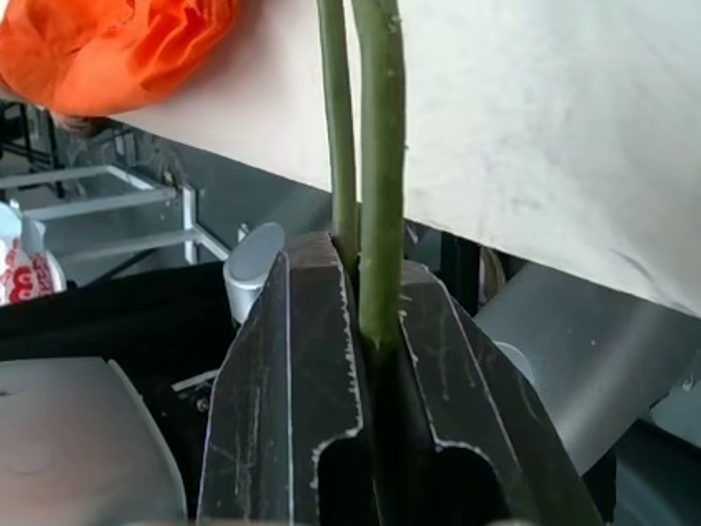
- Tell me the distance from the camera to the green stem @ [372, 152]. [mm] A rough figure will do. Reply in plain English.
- The distance between the lens and the green stem @ [372, 152] is 65 mm.
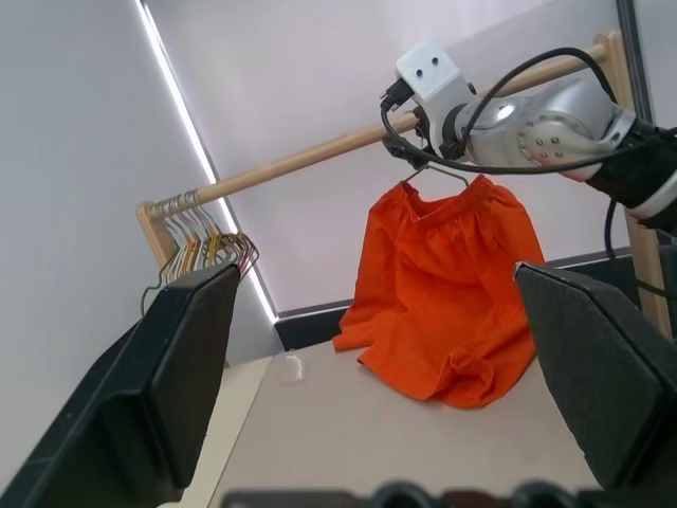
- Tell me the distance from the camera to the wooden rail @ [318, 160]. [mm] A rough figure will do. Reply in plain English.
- The distance between the lens and the wooden rail @ [318, 160] is 699 mm.
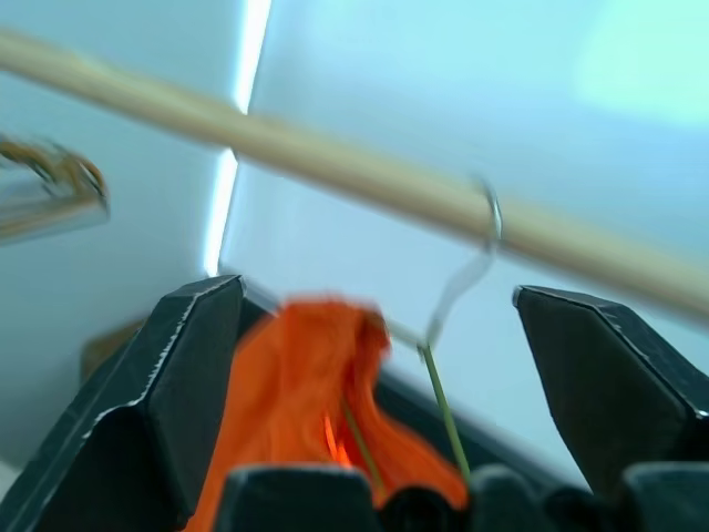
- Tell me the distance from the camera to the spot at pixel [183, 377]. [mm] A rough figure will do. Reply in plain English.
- The distance between the lens and the spot at pixel [183, 377] is 68 mm.
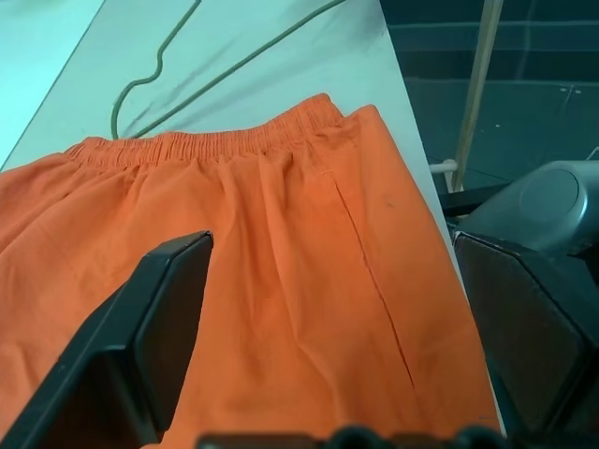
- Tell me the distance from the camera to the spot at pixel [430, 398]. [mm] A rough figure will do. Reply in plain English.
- The distance between the lens and the spot at pixel [430, 398] is 152 mm.
